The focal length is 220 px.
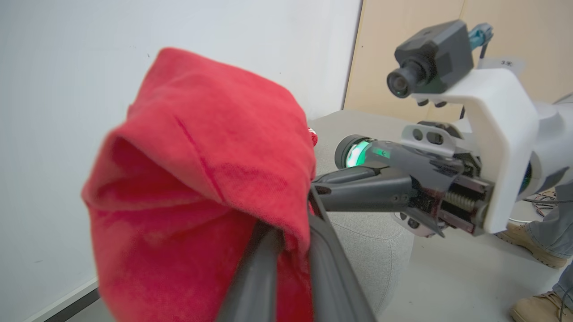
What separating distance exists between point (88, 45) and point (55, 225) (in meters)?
0.387

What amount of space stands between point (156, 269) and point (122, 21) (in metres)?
0.597

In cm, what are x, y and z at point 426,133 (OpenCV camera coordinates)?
(10.7, -2.9, 16.4)

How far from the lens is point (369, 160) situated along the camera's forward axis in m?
0.170

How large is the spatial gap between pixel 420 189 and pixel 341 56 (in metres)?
1.539

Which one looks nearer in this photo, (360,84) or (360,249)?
(360,249)

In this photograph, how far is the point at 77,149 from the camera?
45.2 cm

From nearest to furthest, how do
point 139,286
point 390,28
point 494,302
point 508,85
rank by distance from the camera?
point 139,286 → point 508,85 → point 494,302 → point 390,28

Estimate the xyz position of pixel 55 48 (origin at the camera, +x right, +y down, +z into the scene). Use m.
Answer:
(-0.427, -0.227, 0.376)

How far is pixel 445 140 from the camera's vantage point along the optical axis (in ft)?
0.496

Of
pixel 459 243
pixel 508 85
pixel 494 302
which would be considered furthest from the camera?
pixel 459 243

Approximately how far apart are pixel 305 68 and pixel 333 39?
1.175 ft

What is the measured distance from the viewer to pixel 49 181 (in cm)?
42.4

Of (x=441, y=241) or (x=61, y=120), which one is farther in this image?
(x=441, y=241)

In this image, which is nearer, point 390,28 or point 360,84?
point 390,28

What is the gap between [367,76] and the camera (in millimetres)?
1532

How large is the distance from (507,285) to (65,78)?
136.0 cm

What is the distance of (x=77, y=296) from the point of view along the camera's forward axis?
521 mm

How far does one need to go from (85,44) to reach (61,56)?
4.8 cm

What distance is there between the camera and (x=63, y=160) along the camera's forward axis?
435 mm

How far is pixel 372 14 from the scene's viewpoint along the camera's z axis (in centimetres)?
137.2

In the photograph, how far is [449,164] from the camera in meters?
0.131

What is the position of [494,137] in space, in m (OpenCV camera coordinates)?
(0.109, -0.017, 0.110)
